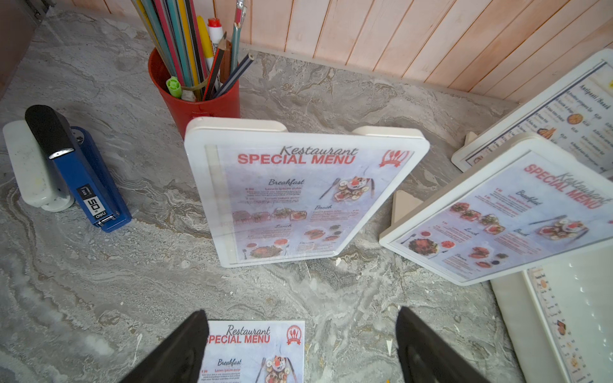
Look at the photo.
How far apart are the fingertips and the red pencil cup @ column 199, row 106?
~0.224m
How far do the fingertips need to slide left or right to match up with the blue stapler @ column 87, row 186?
0.244m to the left
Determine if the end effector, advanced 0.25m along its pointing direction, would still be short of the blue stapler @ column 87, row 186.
nope
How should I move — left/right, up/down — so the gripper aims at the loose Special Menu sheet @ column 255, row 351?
0.057m to the left and 0.195m down
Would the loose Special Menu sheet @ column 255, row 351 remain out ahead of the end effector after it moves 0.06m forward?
yep
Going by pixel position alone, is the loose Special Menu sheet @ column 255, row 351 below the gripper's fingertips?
yep
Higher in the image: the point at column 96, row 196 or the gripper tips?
the point at column 96, row 196
